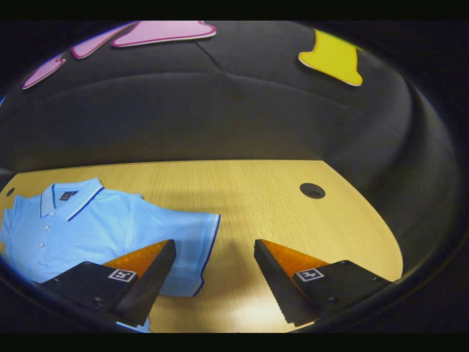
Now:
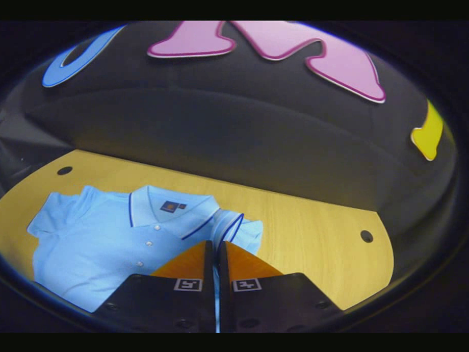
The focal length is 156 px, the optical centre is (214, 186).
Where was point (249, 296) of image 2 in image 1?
on the gripper
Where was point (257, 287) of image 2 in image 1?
on the gripper
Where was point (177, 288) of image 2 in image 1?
on the gripper
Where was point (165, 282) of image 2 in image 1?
on the gripper
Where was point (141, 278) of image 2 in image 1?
on the gripper
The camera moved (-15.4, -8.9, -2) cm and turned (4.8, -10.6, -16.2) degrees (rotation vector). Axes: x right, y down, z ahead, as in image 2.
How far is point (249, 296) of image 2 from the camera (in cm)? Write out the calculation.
In image 1: it moves with the camera, so can't triangulate
Depth by eye: about 5.2 cm
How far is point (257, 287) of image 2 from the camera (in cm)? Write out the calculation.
In image 1: it moves with the camera, so can't triangulate
Depth by eye: about 6.0 cm
